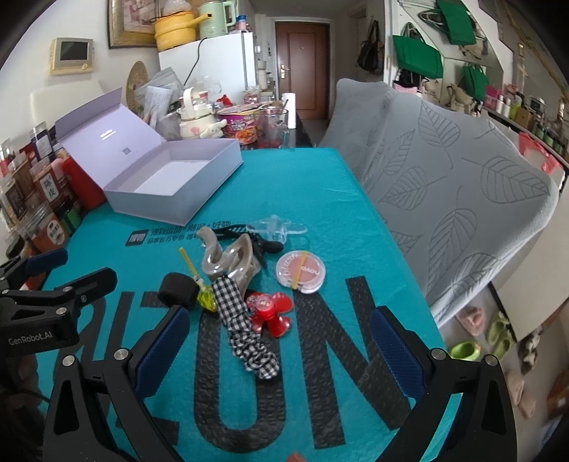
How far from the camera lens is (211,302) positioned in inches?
7.84

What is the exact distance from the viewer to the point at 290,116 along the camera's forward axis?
654 millimetres

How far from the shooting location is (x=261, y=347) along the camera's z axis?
16.1 cm

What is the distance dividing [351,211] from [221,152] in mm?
254

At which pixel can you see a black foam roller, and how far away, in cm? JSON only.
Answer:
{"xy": [177, 291], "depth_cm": 19.4}

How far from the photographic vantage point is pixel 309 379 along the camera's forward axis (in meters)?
0.163

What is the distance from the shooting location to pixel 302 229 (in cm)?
27.2

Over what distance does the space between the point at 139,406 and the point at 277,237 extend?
234 mm

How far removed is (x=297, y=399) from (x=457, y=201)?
38.1cm

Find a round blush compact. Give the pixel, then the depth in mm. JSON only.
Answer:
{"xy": [300, 272], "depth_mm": 235}

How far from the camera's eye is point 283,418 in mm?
138

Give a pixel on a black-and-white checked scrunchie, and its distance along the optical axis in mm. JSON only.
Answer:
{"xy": [245, 334], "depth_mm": 164}

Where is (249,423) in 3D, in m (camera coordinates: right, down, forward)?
(-0.025, 0.150, 0.135)

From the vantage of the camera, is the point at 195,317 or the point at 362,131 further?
the point at 362,131

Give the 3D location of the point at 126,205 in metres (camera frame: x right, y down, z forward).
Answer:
(-0.290, -0.070, 0.336)

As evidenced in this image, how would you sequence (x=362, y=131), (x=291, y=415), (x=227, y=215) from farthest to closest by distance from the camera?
1. (x=362, y=131)
2. (x=227, y=215)
3. (x=291, y=415)

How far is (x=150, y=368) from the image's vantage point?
0.203 ft

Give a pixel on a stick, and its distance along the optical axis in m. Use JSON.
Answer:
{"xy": [206, 300], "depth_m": 0.201}

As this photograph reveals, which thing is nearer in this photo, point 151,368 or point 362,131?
point 151,368

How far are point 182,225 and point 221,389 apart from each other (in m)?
0.245

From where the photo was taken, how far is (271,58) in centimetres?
257.6

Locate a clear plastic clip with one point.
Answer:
(277, 227)

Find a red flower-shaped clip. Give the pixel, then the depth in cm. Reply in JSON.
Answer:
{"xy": [270, 312], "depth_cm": 19.2}
